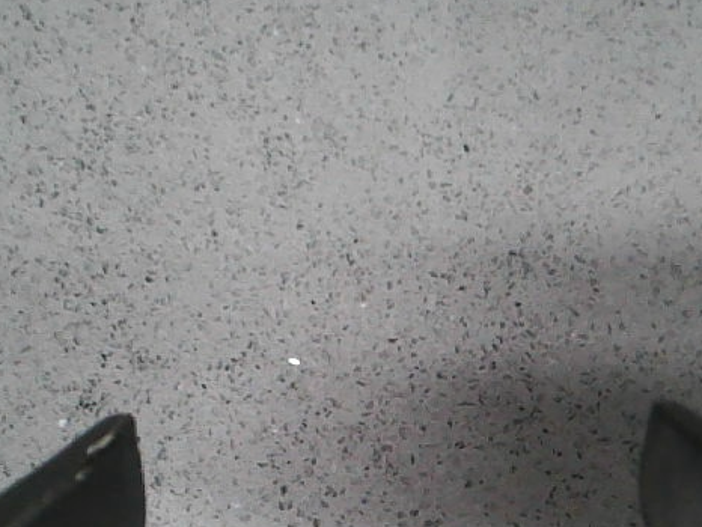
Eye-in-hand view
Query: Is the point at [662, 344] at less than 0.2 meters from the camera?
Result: No
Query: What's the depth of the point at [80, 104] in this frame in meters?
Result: 0.285 meters
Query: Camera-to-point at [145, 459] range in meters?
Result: 0.250 meters
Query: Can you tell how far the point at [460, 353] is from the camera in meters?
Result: 0.252 meters
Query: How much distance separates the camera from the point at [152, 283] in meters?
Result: 0.265 meters
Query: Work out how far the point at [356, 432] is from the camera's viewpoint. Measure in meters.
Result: 0.248 meters
